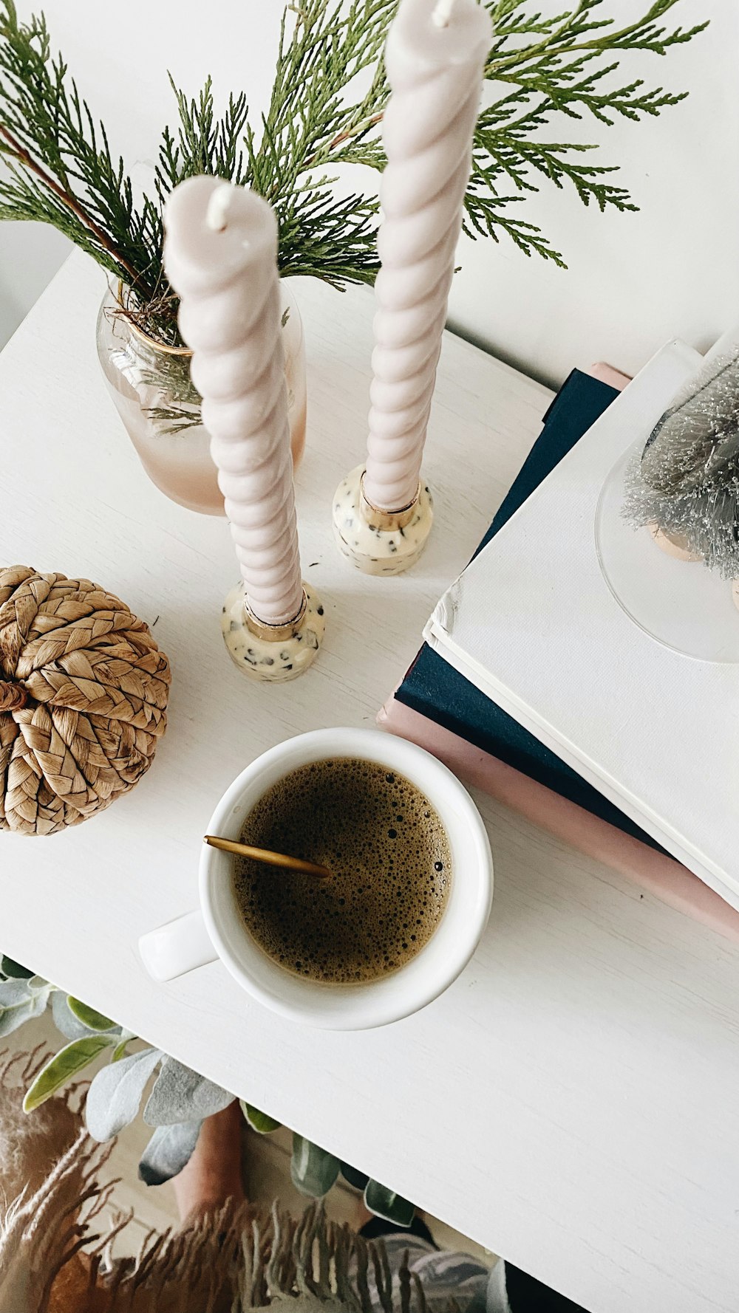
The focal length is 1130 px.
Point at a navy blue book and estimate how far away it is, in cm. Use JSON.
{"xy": [474, 704], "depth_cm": 42.9}
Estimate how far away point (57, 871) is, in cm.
45.8
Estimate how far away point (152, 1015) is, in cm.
45.4
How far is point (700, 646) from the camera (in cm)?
40.8
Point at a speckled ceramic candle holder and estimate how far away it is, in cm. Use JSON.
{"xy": [380, 528], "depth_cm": 45.0}
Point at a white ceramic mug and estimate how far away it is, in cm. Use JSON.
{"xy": [315, 994], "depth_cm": 40.0}
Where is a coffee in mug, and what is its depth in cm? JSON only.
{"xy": [361, 865], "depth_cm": 44.7}
